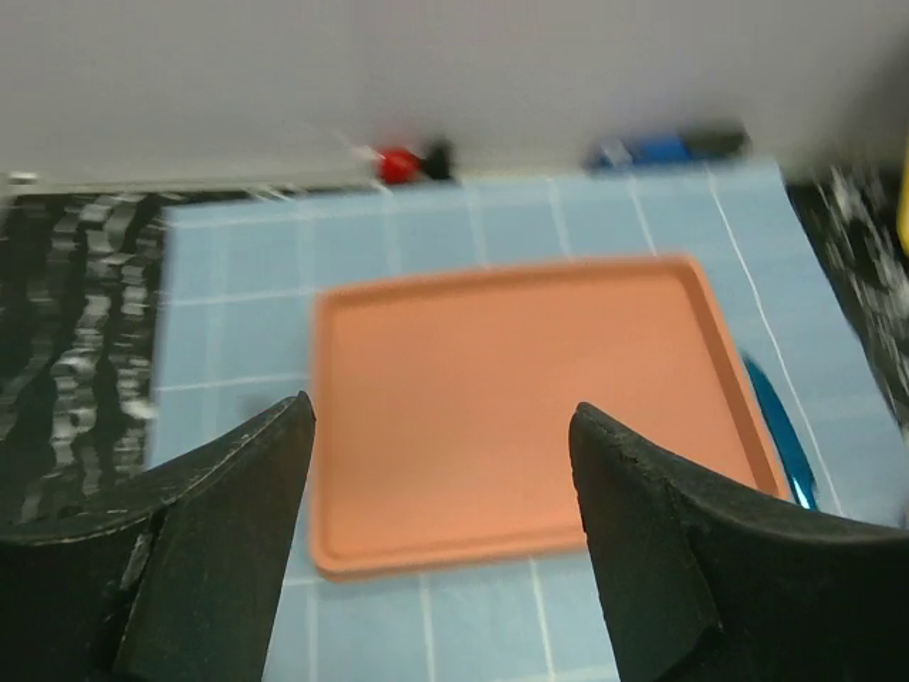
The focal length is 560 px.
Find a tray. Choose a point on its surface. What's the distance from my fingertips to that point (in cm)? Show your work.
Where the fingertips would meet: at (437, 416), depth ≈ 14.9 cm
Tray: at (452, 377), depth ≈ 45.6 cm
Forward = object depth - fingertip depth = 45.6 - 14.9 = 30.7 cm
Right of the fingertips ≈ 0.9 cm
Down from the fingertips ≈ 0.7 cm
Total distance = √(forward² + right² + down²) = √(30.7² + 0.9² + 0.7²) = 30.7 cm
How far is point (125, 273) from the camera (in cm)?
51.1
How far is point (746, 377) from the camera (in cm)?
43.1
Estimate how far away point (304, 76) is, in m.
0.48
